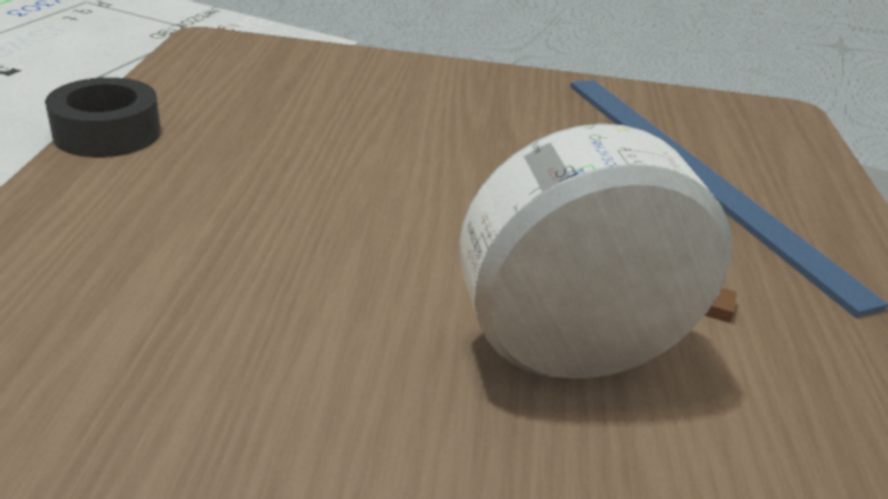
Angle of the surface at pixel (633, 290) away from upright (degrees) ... 0
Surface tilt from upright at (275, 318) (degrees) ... 90
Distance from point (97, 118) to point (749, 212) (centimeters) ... 30.6
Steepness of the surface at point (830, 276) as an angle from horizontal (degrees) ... 1
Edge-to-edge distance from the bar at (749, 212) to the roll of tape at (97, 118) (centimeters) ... 24.1
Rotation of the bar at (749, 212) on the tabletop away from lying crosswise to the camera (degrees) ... 67
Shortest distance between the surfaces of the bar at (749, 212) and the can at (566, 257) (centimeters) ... 8.6
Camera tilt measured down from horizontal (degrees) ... 35
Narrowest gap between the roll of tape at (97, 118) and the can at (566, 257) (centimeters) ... 19.0
